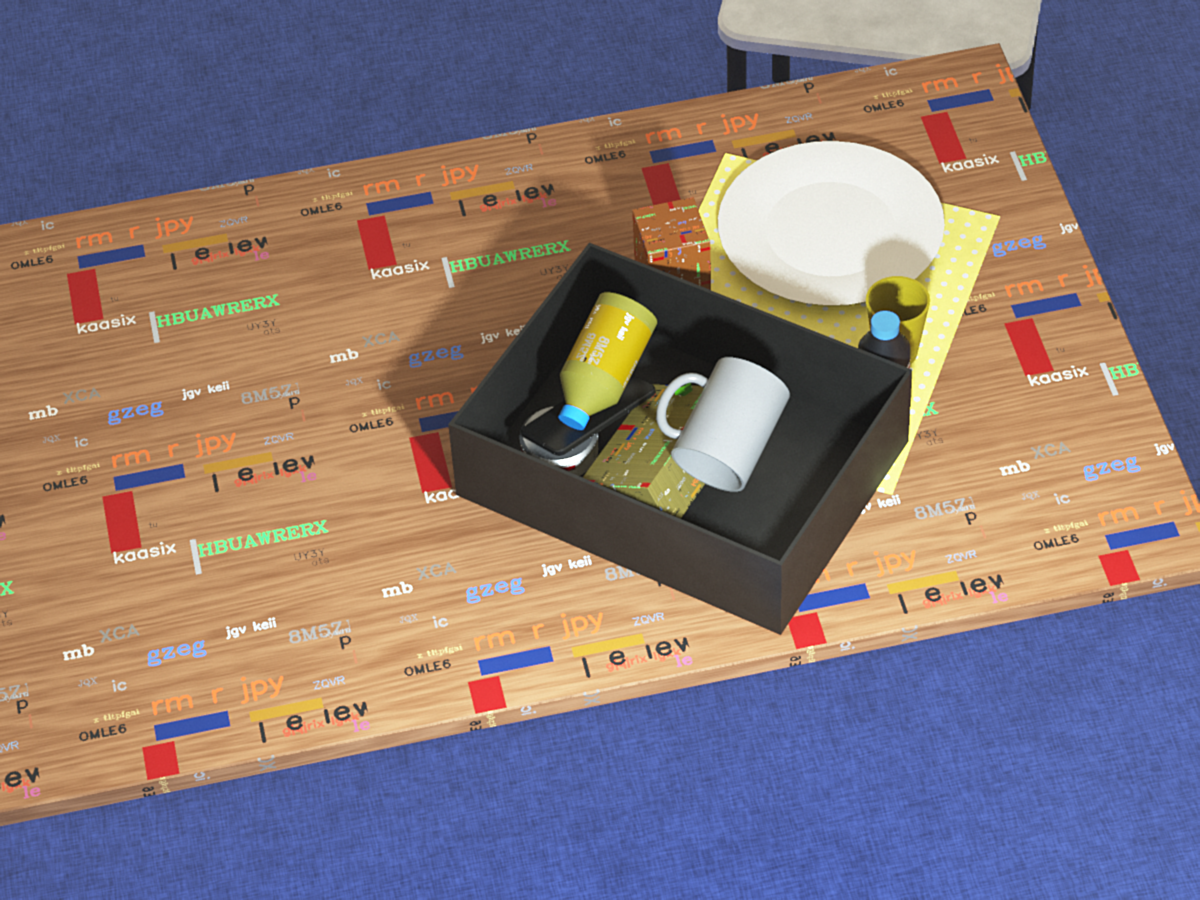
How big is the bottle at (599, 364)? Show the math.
Actual span ≈ 15.2 cm
Endpoints: (570, 425), (632, 300)
Span in pixels = √((632 − 570)² + (425 − 300)²) = 140 px
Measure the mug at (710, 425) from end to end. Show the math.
Actual span ≈ 13.6 cm
Endpoints: (687, 472), (743, 360)
Span in pixels = √((743 − 687)² + (472 − 360)²) = 125 px
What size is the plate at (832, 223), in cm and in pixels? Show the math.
Actual span ≈ 26.0 cm
Endpoints: (718, 223), (943, 223)
Span in pixels = 943 − 718 = 225 px
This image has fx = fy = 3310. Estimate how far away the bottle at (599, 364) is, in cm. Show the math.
Distance = focal length × actual span / span in pixels = 3310 × 15.2 / 140 = 359.4 cm
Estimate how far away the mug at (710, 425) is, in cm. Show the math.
Distance = focal length × actual span / span in pixels = 3310 × 13.6 / 125 = 360.1 cm
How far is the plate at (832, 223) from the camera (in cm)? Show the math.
Distance = focal length × actual span / span in pixels = 3310 × 26.0 / 225 = 382.5 cm
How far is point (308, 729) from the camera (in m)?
3.417
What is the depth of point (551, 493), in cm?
350.3
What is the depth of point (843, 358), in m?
3.578
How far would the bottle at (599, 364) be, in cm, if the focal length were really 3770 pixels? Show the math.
Distance = focal length × actual span / span in pixels = 3770 × 15.2 / 140 = 409.3 cm
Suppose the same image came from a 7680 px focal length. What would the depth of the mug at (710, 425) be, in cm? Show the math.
Distance = focal length × actual span / span in pixels = 7680 × 13.6 / 125 = 835.6 cm
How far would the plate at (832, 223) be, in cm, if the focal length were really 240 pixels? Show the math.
Distance = focal length × actual span / span in pixels = 240 × 26.0 / 225 = 27.7 cm
